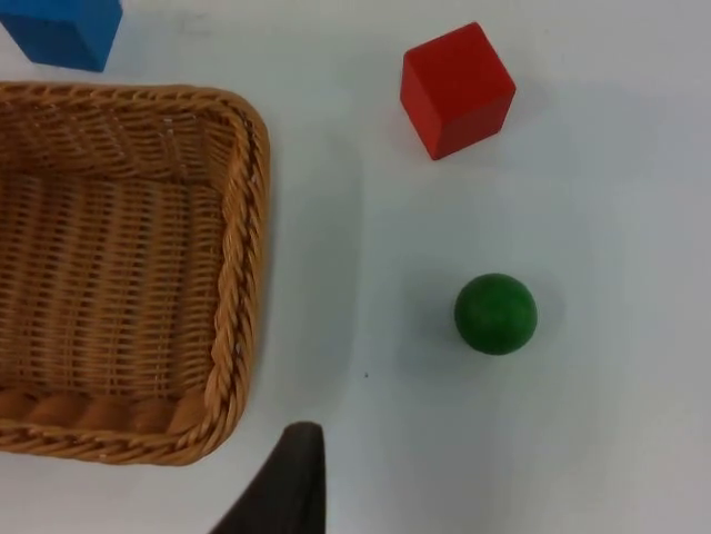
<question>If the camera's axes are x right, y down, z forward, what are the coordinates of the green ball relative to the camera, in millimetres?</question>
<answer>(73, 12, 351)</answer>
